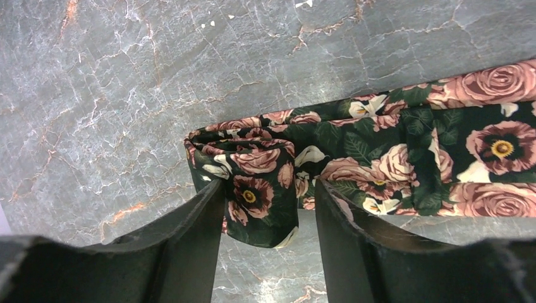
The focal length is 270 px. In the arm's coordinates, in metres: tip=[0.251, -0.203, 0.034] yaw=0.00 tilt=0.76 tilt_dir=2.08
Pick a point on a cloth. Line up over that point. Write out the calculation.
Cloth: pixel (421, 148)
Going straight down, the gripper lands at: (268, 186)
Error right in the image ~ 0.072 m
Error up in the image ~ 0.027 m
Image right, in the arm's axes = (cos(yaw), sin(yaw)) = (cos(0.00), sin(0.00)) = (1.000, 0.000)
Image up, in the arm's axes = (-sin(yaw), cos(yaw)) = (0.000, 1.000)
Move = error right * image right + error up * image up = 0.072 * (1.000, 0.000) + 0.027 * (0.000, 1.000) = (0.072, 0.027) m
Goal = tip + move = (0.251, -0.203) + (0.072, 0.027) = (0.323, -0.176) m
Length of the move = sqrt(0.072**2 + 0.027**2) = 0.077 m
Lined up before the move (within 0.02 m)? 0.077 >= 0.02, so no
